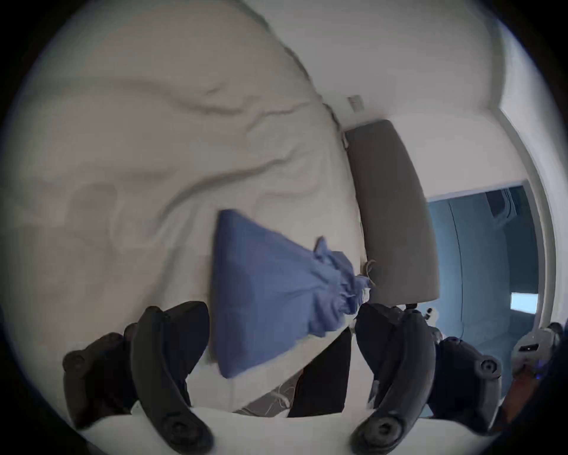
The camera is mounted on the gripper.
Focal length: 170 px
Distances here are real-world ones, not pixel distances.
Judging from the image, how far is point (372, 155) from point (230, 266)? roughly 1419 mm
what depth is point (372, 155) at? roughly 1169 mm
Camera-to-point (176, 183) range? roughly 136 mm
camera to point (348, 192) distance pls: roughly 910 mm
